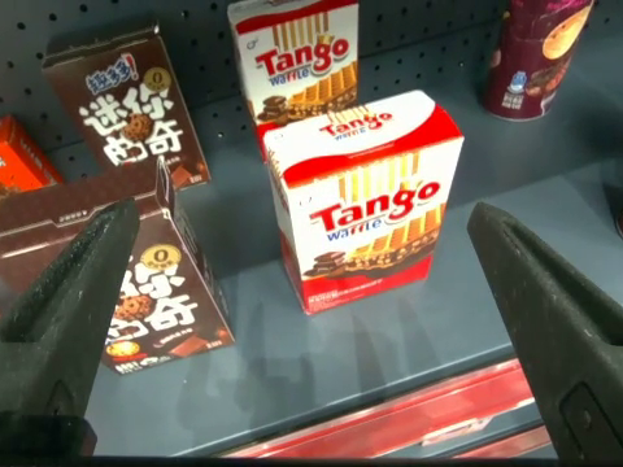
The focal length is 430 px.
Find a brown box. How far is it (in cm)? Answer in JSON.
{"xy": [107, 69], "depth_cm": 31.9}
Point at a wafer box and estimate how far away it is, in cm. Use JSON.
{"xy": [361, 161], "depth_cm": 21.6}
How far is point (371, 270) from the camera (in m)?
0.295
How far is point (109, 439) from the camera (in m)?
0.286
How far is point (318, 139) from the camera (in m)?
0.228
